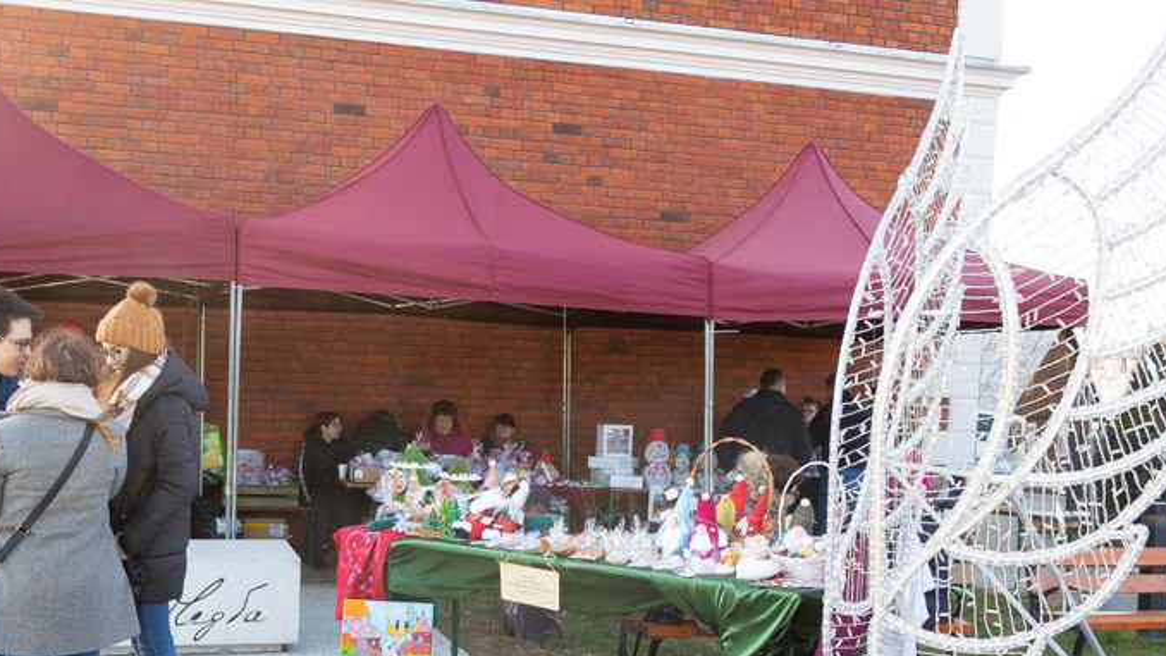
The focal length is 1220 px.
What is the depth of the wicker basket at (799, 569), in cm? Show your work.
Edges: (780, 573), (824, 572)
Actual span ≈ 17.8 cm
Apparent span = sqrt((824 - 780)^2 + (573 - 572)^2) = 44 px
Distance = focal length * actual span / apparent span = 1220 * 17.8 / 44 = 493.5 cm
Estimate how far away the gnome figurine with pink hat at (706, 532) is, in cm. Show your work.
Edges: (710, 493), (695, 561)
Actual span ≈ 30.5 cm
Apparent span = sqrt((710 - 695)^2 + (561 - 493)^2) = 70 px
Distance = focal length * actual span / apparent span = 1220 * 30.5 / 70 = 531.6 cm
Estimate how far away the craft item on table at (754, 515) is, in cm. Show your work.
Edges: (763, 490), (748, 535)
Actual span ≈ 20.8 cm
Apparent span = sqrt((763 - 748)^2 + (535 - 490)^2) = 47 px
Distance = focal length * actual span / apparent span = 1220 * 20.8 / 47 = 539.9 cm
